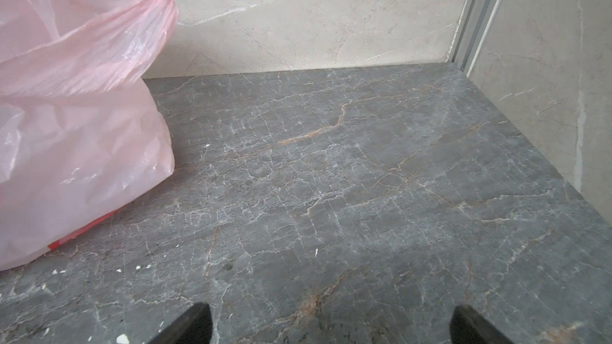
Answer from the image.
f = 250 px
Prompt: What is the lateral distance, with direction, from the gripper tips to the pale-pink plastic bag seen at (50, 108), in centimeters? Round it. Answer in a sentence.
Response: The sideways correction needed to align the end effector with the pale-pink plastic bag seen at (50, 108) is 16 cm to the left.

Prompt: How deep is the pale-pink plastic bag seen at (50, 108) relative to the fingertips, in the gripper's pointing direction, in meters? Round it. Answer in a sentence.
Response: The forward distance from the fingertips along the gripper's axis to the pale-pink plastic bag seen at (50, 108) is 0.09 m.

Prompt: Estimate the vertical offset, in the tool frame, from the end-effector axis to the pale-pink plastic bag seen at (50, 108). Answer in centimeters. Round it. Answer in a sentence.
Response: The up/down offset of the pale-pink plastic bag seen at (50, 108) from the tool axis, in the gripper's own frame, is 5 cm up.

